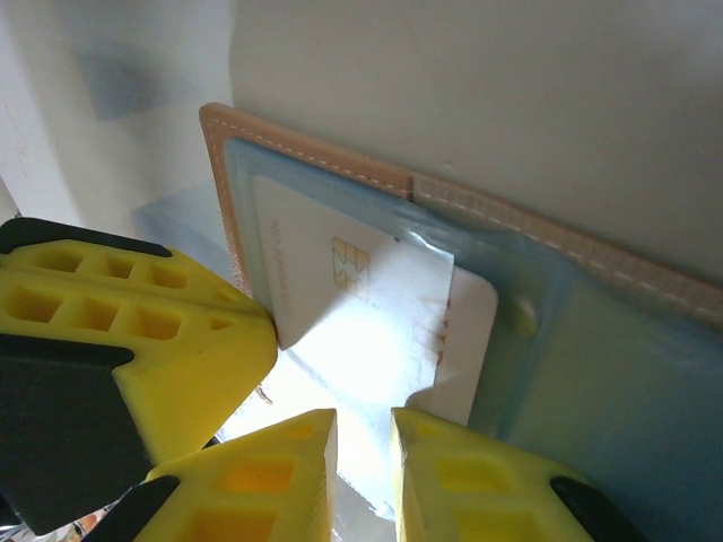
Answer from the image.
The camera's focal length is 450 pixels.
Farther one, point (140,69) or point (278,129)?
point (140,69)
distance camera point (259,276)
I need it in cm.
11.2cm
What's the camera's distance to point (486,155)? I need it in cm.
6.1cm
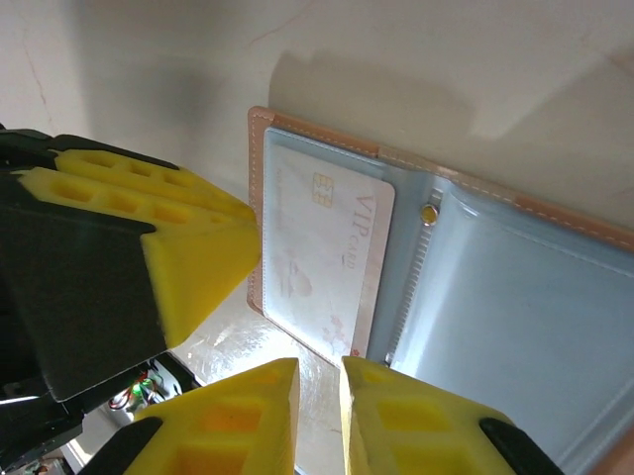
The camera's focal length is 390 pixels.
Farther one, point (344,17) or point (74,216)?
point (344,17)
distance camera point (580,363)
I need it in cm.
10.0cm
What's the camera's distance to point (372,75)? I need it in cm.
11.8cm
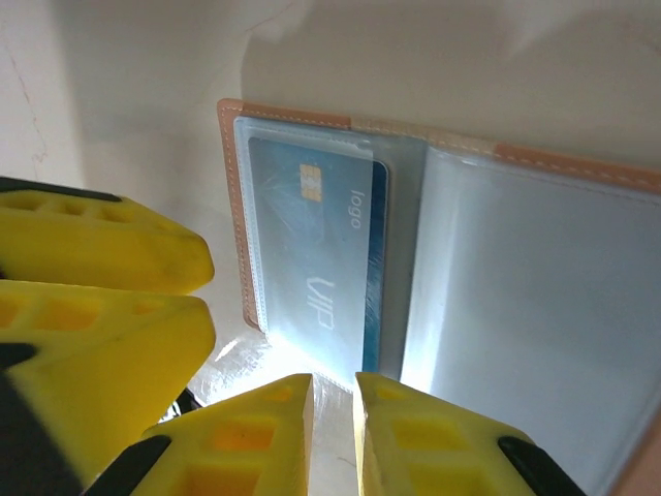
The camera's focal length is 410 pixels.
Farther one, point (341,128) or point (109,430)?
point (341,128)
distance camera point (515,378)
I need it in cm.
10.7cm
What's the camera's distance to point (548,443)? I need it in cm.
10.9cm
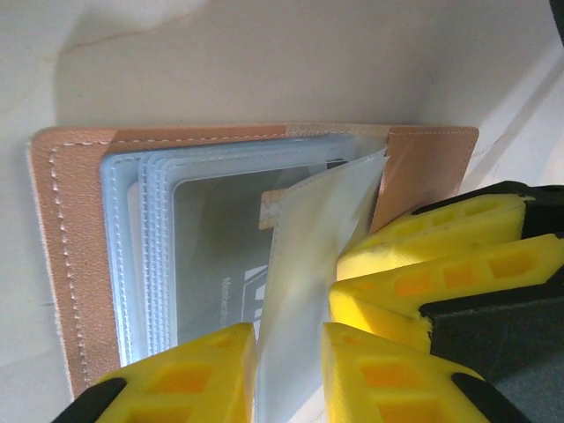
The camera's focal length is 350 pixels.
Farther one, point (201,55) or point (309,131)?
point (309,131)
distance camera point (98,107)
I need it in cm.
7.0cm
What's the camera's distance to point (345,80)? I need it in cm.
10.5cm
